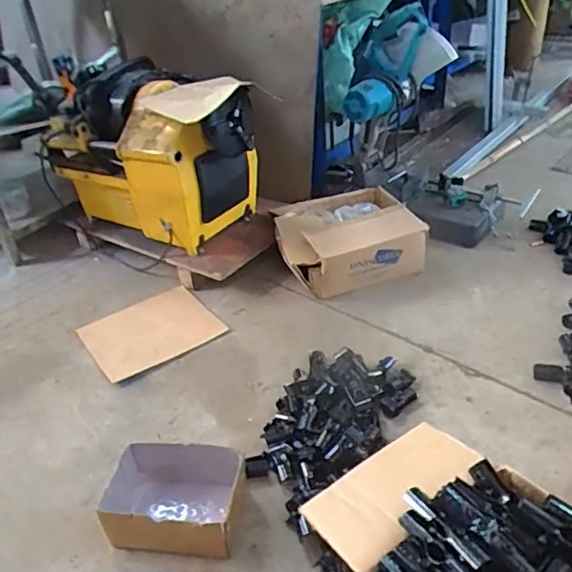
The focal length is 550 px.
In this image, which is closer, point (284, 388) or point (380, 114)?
point (284, 388)

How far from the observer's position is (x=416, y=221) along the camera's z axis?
1.409m

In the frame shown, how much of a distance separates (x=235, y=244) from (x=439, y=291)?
0.558 meters

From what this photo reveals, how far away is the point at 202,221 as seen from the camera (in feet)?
4.952

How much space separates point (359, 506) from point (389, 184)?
119.2 cm

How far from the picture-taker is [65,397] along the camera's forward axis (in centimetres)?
121.4

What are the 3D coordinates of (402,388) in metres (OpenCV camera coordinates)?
(0.234, 0.206, 1.102)

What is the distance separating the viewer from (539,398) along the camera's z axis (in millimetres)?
1101

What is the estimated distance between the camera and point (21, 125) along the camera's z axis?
1.668m

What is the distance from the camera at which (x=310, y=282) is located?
1384 mm

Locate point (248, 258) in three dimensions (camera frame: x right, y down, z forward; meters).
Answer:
(-0.102, -0.075, 1.504)

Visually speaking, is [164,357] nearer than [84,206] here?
Yes

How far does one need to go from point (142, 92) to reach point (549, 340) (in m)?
1.199

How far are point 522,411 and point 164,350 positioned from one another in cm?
79.9

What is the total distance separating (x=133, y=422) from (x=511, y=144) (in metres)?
1.691

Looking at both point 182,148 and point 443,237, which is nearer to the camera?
point 182,148

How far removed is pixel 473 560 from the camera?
0.642 m

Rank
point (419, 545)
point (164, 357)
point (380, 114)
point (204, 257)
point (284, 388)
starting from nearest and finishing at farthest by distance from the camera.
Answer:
point (419, 545), point (284, 388), point (164, 357), point (204, 257), point (380, 114)

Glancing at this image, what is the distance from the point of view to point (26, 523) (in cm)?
90.1

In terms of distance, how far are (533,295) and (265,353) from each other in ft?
2.291

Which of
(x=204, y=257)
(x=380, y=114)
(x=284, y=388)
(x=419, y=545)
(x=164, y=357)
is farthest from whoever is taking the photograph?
(x=380, y=114)

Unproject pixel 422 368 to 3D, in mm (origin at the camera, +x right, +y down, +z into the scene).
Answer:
(291, 176, 1169)

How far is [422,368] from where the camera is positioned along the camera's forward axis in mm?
1169
